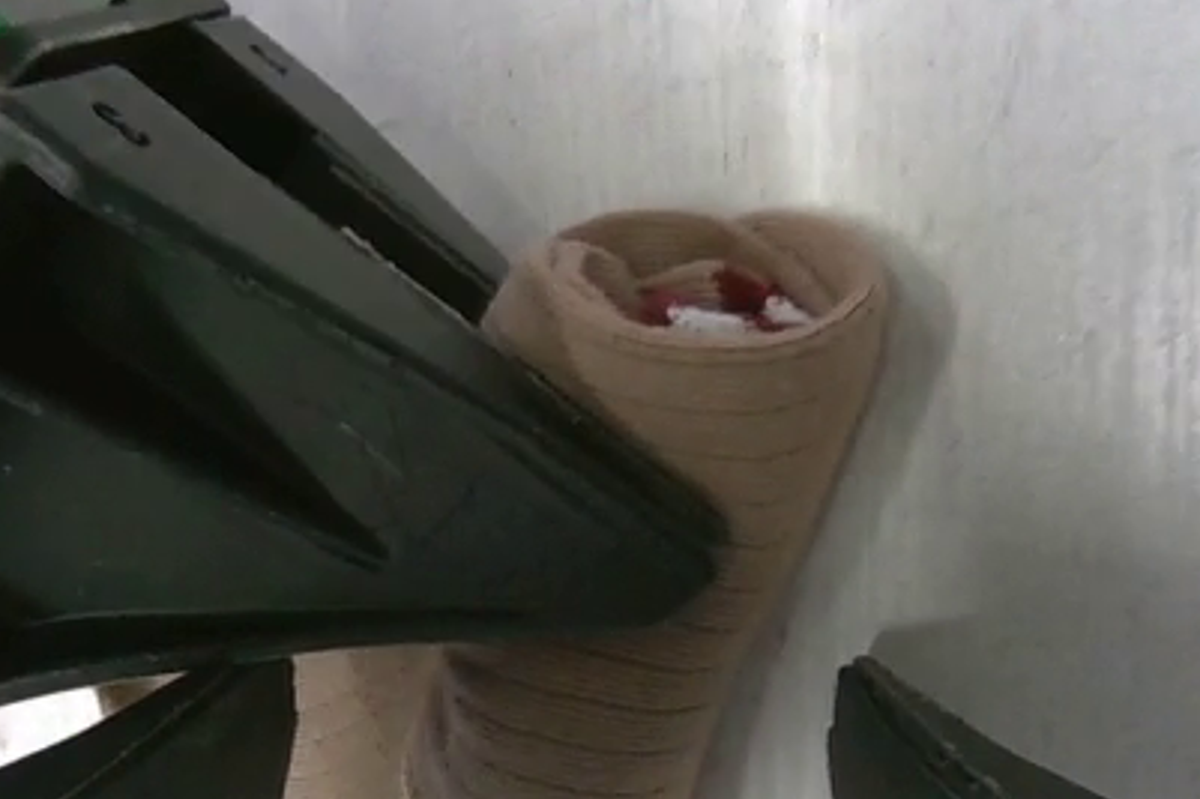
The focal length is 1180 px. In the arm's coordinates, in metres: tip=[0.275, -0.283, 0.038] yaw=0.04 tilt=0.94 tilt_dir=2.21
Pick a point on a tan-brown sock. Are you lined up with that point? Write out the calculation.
Tan-brown sock: at (555, 749)
Where the gripper would land if it went straight down: (558, 672)
Offset right in the picture ≈ 0.006 m
Offset up in the picture ≈ -0.006 m
Picture right, in the arm's axes = (cos(yaw), sin(yaw)) = (cos(0.04), sin(0.04)) = (0.999, 0.040)
Picture up, in the arm's axes = (-sin(yaw), cos(yaw)) = (-0.040, 0.999)
Move = offset right · picture right + offset up · picture up = 0.006 · (0.999, 0.040) + (-0.006) · (-0.040, 0.999) = (0.006, -0.006) m
Goal = tip + move = (0.275, -0.283) + (0.006, -0.006) = (0.281, -0.289) m
Length of the move = √(0.006² + (-0.006)²) = 0.008 m
Lined up (within 0.02 m)? 0.008 < 0.02, so yes
